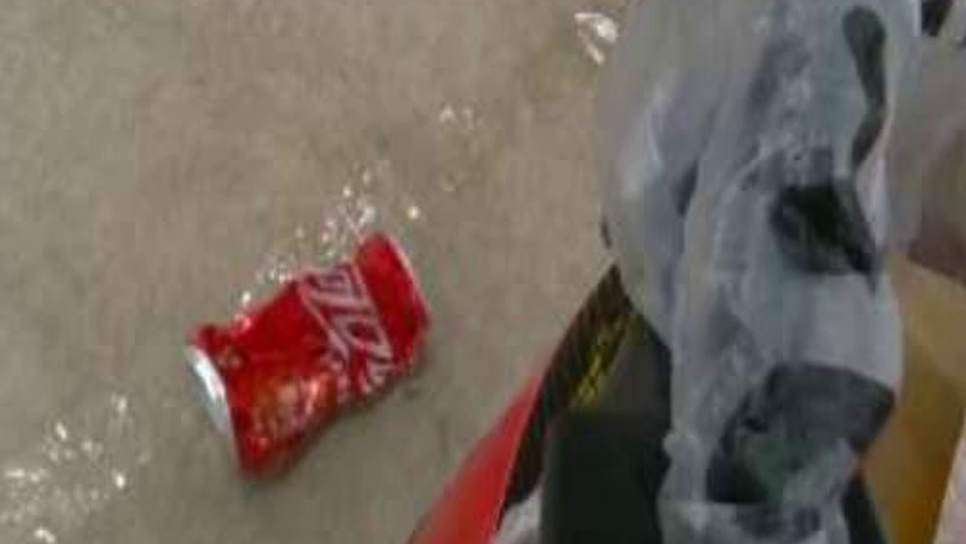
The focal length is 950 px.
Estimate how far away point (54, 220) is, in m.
0.536
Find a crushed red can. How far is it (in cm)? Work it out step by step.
Location: (311, 350)
Endpoints: (217, 412), (422, 298)
Size in the image = sqrt((422 - 217)^2 + (412 - 298)^2) = 235 px
Physical size ≈ 11.9 cm
Distance from the camera = focal length * physical size / size in the image = 950 * 11.9 / 235 = 48.1 cm
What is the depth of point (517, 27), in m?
0.689
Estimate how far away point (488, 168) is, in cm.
63.4
